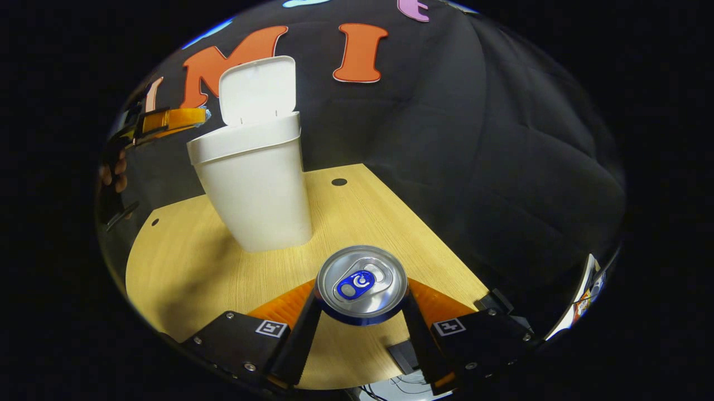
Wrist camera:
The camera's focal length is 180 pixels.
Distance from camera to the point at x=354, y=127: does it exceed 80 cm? No.
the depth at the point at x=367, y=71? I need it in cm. About 40 cm.
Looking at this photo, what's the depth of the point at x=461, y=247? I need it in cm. About 74 cm.
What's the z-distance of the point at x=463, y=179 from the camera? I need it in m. About 0.59 m.
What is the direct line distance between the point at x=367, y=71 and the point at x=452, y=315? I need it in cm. About 64 cm.
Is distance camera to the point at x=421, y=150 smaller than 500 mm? No.
